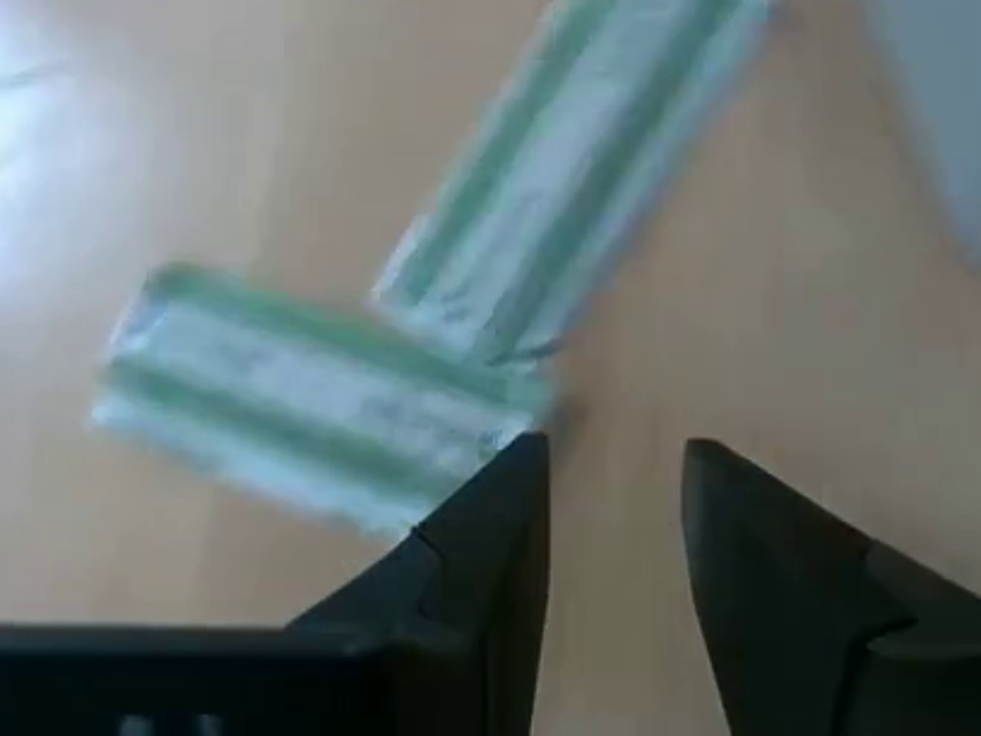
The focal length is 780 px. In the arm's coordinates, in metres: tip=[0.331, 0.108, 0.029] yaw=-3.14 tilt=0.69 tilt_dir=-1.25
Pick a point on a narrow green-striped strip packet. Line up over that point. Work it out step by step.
Narrow green-striped strip packet: at (501, 258)
Where the gripper would land: (650, 497)
Gap right in the picture ≈ -0.025 m
Gap up in the picture ≈ 0.043 m
Picture right, in the arm's axes = (cos(yaw), sin(yaw)) = (cos(-3.14), sin(-3.14)) = (-1.000, -0.002)
Picture up, in the arm's axes = (-sin(yaw), cos(yaw)) = (0.002, -1.000)
Move = gap right * picture right + gap up * picture up = -0.025 * (-1.000, -0.002) + 0.043 * (0.002, -1.000) = (0.025, -0.043) m
Target = tip + move = (0.331, 0.108) + (0.025, -0.043) = (0.356, 0.065) m
Length of the move = sqrt(0.025^2 + (-0.043)^2) = 0.050 m
Lined up before the move (within 0.02 m)? 0.050 >= 0.02, so no
